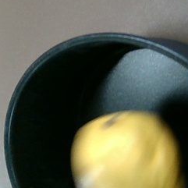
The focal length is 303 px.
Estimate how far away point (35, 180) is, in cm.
22.4
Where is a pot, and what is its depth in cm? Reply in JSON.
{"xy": [22, 106], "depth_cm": 21.2}
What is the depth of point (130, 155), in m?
0.174
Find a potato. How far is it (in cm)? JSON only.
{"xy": [125, 172], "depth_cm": 17.5}
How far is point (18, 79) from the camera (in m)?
0.323
